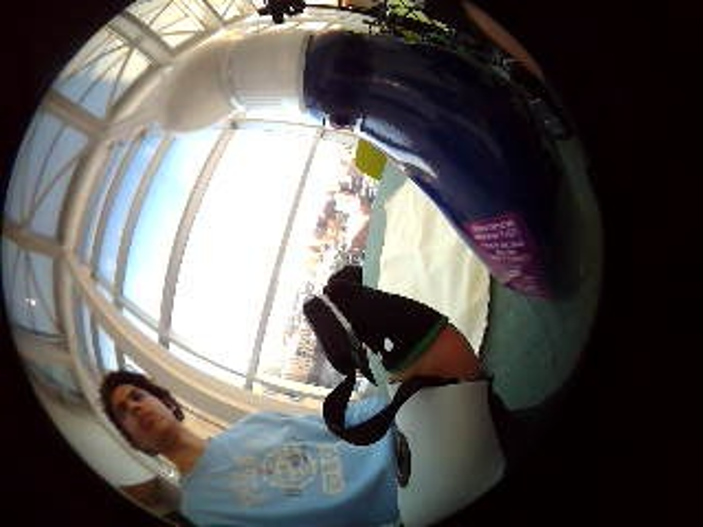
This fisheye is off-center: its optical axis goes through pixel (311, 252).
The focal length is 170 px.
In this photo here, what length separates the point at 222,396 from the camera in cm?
106.5

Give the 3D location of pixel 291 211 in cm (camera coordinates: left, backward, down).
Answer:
(19.9, -161.4, -39.1)

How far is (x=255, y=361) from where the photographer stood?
1.423 meters

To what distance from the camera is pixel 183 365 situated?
1165 millimetres

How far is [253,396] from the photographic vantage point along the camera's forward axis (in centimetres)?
113.4

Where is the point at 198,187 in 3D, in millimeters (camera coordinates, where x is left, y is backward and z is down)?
(1339, -1704, -767)

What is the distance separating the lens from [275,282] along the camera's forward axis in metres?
1.517

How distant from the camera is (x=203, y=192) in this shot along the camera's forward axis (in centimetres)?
176.0

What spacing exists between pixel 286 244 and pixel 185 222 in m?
1.257

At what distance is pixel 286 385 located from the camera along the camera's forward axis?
1.395 metres

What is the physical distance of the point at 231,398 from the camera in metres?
1.074

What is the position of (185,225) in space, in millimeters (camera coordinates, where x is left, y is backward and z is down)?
(1456, -1665, -314)

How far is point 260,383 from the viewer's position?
1.380 metres
